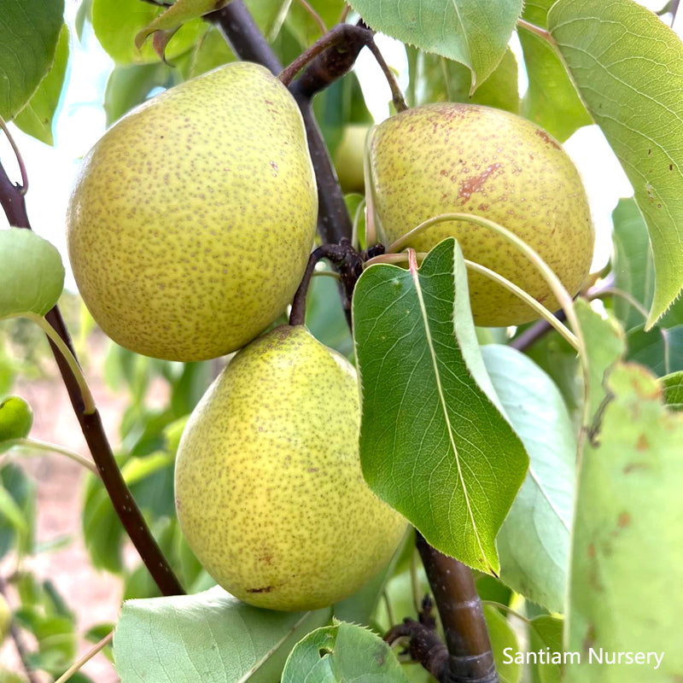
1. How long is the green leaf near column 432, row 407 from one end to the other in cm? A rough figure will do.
8
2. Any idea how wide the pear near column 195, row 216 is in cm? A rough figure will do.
7
